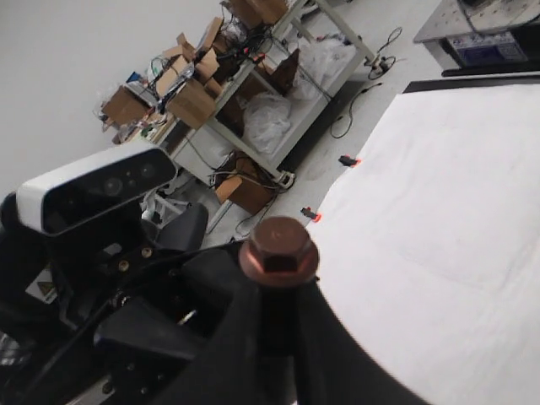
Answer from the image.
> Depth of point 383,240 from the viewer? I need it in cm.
60.9 cm
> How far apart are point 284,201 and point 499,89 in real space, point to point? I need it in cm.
200.3 cm
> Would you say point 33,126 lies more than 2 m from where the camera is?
Yep
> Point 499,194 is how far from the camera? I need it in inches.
20.0 in
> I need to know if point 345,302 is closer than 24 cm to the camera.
Nope
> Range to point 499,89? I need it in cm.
62.0 cm
